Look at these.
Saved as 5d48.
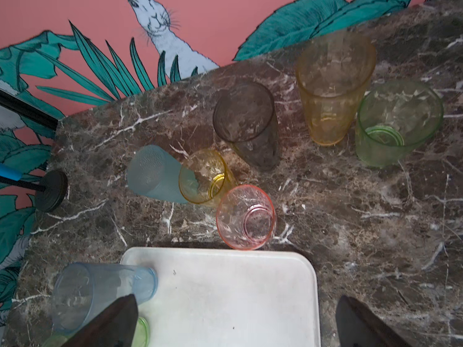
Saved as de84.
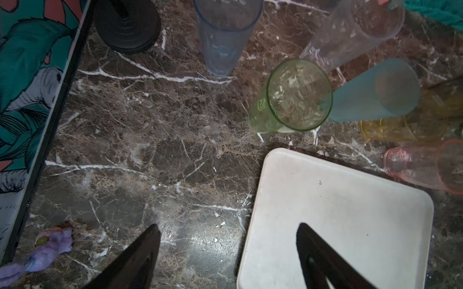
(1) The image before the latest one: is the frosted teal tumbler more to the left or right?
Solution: left
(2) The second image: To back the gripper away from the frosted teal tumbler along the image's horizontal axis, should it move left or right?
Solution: left
